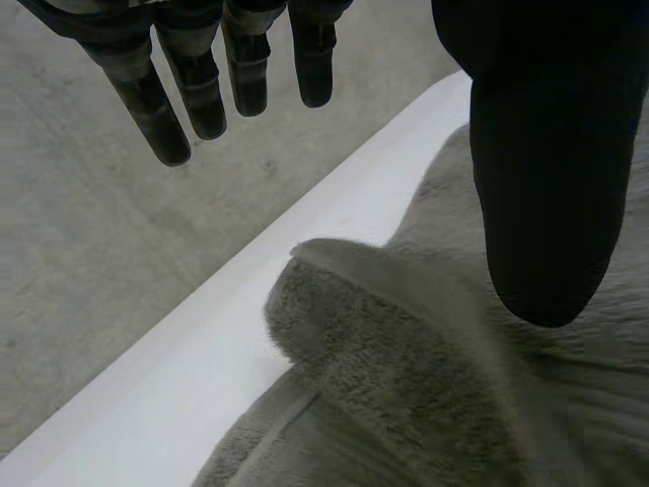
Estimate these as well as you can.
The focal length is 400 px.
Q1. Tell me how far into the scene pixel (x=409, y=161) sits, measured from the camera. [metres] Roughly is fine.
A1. 0.47 metres

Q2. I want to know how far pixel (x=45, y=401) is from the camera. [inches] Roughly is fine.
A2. 20 inches

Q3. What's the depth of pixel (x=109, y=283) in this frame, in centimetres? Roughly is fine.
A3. 54 centimetres

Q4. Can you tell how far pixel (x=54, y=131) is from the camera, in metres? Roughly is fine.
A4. 0.51 metres

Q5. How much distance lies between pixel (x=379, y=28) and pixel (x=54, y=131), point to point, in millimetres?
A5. 601 millimetres

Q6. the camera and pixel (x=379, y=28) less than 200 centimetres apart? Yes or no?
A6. yes

